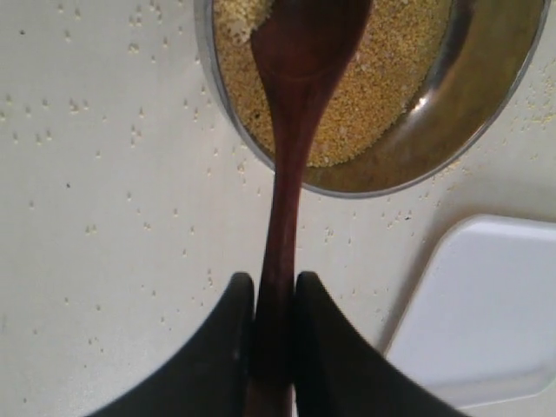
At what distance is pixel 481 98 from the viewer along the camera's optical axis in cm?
18.8

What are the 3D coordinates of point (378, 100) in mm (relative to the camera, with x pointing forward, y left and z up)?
(192, -46, 41)

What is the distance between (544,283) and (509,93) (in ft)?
0.927

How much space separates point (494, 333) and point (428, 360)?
0.074 m

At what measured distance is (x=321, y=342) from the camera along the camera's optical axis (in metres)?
0.082

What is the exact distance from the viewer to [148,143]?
202 mm

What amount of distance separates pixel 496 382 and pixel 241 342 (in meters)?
0.449

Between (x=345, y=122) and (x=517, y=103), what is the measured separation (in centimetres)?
16.3

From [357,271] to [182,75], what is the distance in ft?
0.577

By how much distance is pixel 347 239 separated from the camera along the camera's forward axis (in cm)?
27.7

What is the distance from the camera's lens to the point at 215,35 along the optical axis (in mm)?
137

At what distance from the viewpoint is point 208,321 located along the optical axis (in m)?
0.090

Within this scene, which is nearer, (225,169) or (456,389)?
(225,169)

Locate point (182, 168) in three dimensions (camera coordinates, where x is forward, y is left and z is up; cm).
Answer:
(21.4, 4.6, 1.2)

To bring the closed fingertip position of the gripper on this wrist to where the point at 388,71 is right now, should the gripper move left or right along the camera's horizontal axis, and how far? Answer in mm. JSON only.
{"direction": "right", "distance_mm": 50}

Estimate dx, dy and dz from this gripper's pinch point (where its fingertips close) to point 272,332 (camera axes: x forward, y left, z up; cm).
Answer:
(-2.1, 0.0, 0.0)

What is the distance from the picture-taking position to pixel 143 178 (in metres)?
0.209

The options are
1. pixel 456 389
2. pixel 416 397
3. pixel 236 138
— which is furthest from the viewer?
pixel 456 389

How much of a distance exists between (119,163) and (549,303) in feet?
1.346

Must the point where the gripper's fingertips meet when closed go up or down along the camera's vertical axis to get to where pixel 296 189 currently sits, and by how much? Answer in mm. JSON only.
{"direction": "up", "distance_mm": 33}

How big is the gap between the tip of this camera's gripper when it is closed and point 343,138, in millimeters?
94

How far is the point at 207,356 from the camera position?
77 millimetres

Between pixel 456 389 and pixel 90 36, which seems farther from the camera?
pixel 456 389

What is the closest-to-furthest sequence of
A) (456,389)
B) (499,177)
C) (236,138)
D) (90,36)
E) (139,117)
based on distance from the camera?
(90,36) → (139,117) → (236,138) → (499,177) → (456,389)

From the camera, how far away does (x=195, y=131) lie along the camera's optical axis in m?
0.208

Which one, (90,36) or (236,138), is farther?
(236,138)

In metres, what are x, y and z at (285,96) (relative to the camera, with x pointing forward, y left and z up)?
(0.116, -0.003, 0.026)
